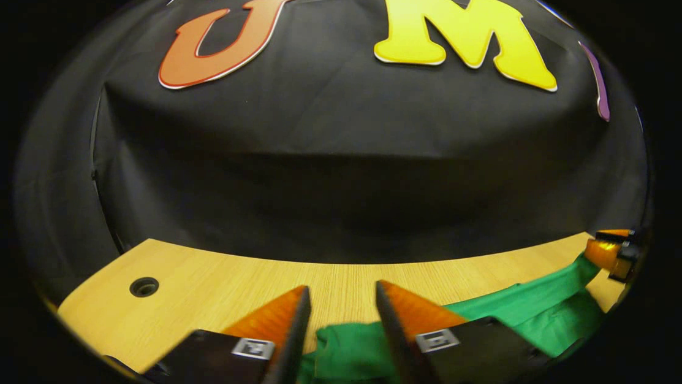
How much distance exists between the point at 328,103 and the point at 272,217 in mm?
174

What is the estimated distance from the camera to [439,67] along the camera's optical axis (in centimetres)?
16.2

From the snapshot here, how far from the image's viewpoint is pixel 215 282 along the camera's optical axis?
170 mm

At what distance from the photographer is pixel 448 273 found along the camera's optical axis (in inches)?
7.92

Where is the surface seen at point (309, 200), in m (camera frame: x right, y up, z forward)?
(-0.038, -0.011, 0.235)

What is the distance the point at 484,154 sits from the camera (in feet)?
0.63

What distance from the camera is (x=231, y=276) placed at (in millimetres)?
185

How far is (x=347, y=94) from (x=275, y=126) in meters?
0.09

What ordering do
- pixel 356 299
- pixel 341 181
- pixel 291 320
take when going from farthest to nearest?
pixel 341 181 > pixel 356 299 > pixel 291 320

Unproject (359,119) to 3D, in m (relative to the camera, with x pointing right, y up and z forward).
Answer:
(0.019, 0.085, 0.189)

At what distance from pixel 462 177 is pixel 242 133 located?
0.887ft

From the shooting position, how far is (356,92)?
0.591ft

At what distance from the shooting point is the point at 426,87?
0.17 metres

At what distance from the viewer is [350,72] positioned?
6.82 inches

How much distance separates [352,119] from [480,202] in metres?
0.20

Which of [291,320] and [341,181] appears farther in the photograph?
[341,181]

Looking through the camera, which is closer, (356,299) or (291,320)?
(291,320)

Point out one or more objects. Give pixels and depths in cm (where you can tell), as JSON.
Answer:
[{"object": "wooden table", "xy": [206, 286], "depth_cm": 15.9}, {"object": "green shirt", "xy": [353, 360]}]
